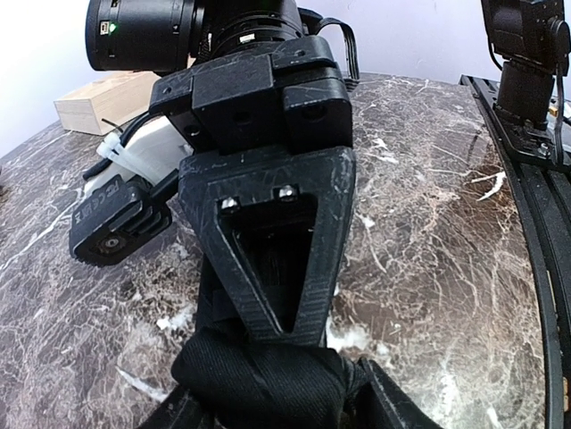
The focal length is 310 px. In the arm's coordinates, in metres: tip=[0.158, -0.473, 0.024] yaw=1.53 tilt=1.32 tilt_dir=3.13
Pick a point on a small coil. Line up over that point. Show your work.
Small coil: pixel (259, 380)
Spot straight below the gripper: (289, 393)
Error right in the picture ~ -0.006 m
Error up in the picture ~ -0.009 m (as if seen from straight overhead; perspective puts the point's pixel above the landing spot)
Picture right, in the arm's axes = (cos(yaw), sin(yaw)) = (cos(1.53), sin(1.53)) = (0.041, 0.999)
Picture up, in the arm's axes = (-sin(yaw), cos(yaw)) = (-0.999, 0.041)
Move = error right * picture right + error up * picture up = -0.006 * (0.041, 0.999) + (-0.009) * (-0.999, 0.041) = (0.009, -0.006) m
Target = tip + move = (0.158, -0.473) + (0.009, -0.006) = (0.167, -0.479) m
Distance to move = sqrt(0.009**2 + (-0.006)**2) = 0.011 m
Lined up before the move (within 0.02 m)? 0.011 < 0.02, so yes
